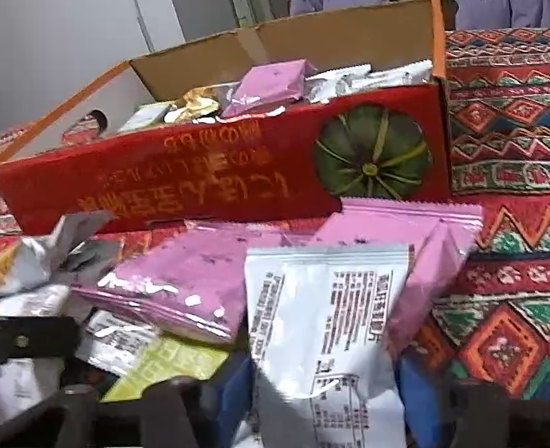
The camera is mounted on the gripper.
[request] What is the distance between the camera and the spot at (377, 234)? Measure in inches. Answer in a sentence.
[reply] The spot at (377, 234) appears at a camera distance of 8 in.
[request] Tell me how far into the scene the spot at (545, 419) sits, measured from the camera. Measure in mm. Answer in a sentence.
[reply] The camera sees the spot at (545, 419) at a depth of 74 mm.
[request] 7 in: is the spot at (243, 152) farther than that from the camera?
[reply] yes
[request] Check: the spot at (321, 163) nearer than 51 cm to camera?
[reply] yes
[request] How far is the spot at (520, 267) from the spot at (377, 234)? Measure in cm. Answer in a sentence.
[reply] The spot at (520, 267) and the spot at (377, 234) are 7 cm apart.
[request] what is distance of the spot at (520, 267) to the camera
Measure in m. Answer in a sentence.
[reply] Measured from the camera, the spot at (520, 267) is 0.19 m away.
